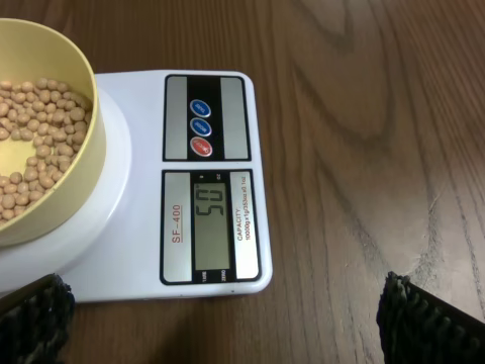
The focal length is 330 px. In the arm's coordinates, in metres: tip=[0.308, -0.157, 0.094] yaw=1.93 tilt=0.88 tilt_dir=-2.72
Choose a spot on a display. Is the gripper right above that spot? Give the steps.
Display: at (208, 206)
Spot straight below the gripper: (237, 313)
Error right in the picture: about -0.017 m
Error up in the picture: about 0.058 m
Picture right, in the arm's axes = (cos(yaw), sin(yaw)) = (cos(1.93), sin(1.93)) = (-0.352, 0.936)
Picture up, in the arm's axes = (-sin(yaw), cos(yaw)) = (-0.936, -0.352)
Move = error right * picture right + error up * picture up = -0.017 * (-0.352, 0.936) + 0.058 * (-0.936, -0.352) = (-0.048, -0.036) m
Target = tip + move = (0.308, -0.157) + (-0.048, -0.036) = (0.260, -0.193) m
Length of the move = sqrt((-0.048)^2 + (-0.036)^2) = 0.060 m
Lined up (within 0.02 m)? 0.060 >= 0.02, so no
